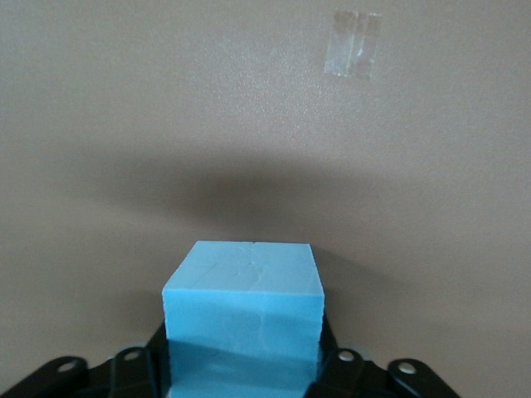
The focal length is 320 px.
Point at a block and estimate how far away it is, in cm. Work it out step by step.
Location: (244, 302)
Edges: (165, 319), (321, 319)
Span in pixels = 321 - 165 = 156 px
True span ≈ 6.0 cm
Distance from the camera = focal length × true span / span in pixels = 320 × 6.0 / 156 = 12.3 cm
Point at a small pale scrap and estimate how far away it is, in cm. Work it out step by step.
Location: (351, 53)
Edges: (330, 40), (375, 48)
Span in pixels = √((375 - 330)² + (48 - 40)²) = 46 px
True span ≈ 2.1 cm
Distance from the camera = focal length × true span / span in pixels = 320 × 2.1 / 46 = 14.6 cm
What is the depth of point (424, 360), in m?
0.187
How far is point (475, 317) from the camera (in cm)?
18.0
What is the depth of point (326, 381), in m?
0.095
